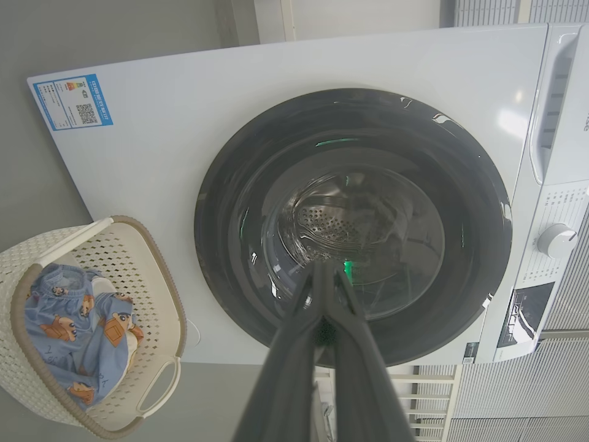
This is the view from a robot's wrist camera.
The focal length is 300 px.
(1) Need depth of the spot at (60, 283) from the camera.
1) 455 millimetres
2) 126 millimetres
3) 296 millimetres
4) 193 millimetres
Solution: 1) 455 millimetres
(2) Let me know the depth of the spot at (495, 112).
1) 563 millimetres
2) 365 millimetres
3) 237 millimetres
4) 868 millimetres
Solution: 2) 365 millimetres
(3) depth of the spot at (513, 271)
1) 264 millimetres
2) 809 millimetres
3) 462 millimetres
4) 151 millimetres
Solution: 3) 462 millimetres
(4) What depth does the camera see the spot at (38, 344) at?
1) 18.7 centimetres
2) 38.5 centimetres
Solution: 2) 38.5 centimetres
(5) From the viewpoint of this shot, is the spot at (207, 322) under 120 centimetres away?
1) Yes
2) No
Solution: 1) Yes
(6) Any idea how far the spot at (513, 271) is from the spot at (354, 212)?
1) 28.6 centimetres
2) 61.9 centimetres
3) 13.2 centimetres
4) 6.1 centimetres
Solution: 1) 28.6 centimetres
